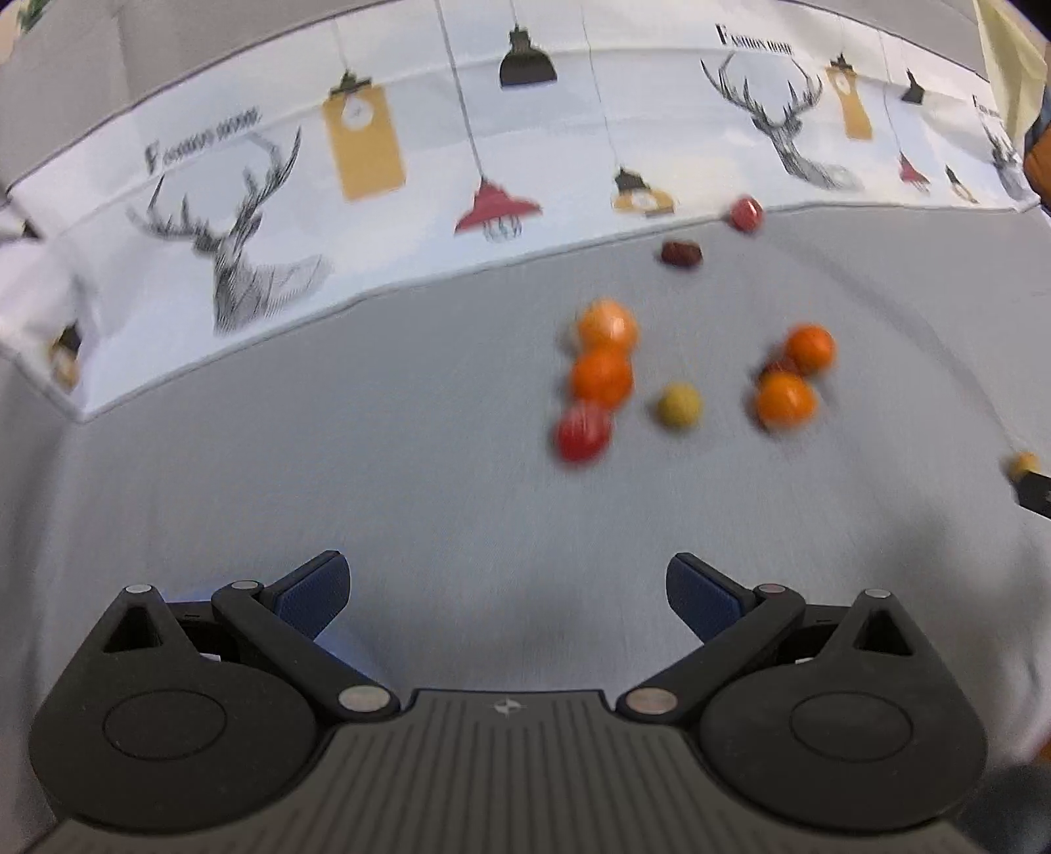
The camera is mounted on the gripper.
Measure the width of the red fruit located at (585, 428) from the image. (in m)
about 0.030 metres
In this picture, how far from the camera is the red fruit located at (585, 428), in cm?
about 26.2 centimetres
